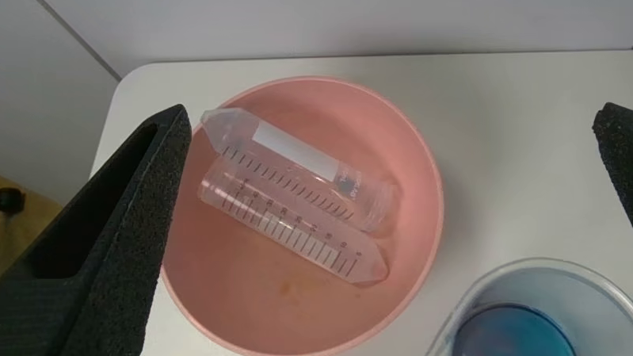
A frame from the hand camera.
In terms of depth, which comes first from the camera: the spot at pixel <421, 274> or the spot at pixel <442, 19>? -> the spot at pixel <421, 274>
Range to the spot at pixel <619, 61>? -> 333 mm
Does the spot at pixel <213, 59> lie beyond 200 mm of the camera? True or false? -> true
Check which of the spot at pixel <556, 152> and the spot at pixel <158, 197> is farther from the camera. -> the spot at pixel <556, 152>
